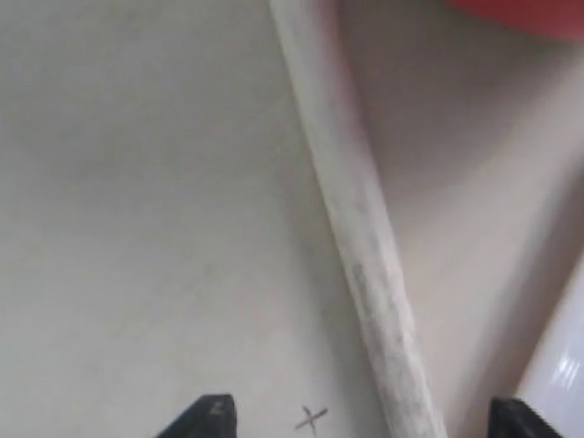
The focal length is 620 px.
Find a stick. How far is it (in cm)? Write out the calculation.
Position in the image: (307, 22)
Opposite edges: (343, 263), (396, 249)
Span in pixels = √((396 - 343)² + (263 - 249)²) = 55 px
Physical span ≈ 1.4 cm
Depth = focal length × physical span / span in pixels = 620 × 1.4 / 55 = 15.8 cm
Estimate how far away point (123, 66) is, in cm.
14.5
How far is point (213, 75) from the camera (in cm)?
14.8
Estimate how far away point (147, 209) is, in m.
0.151
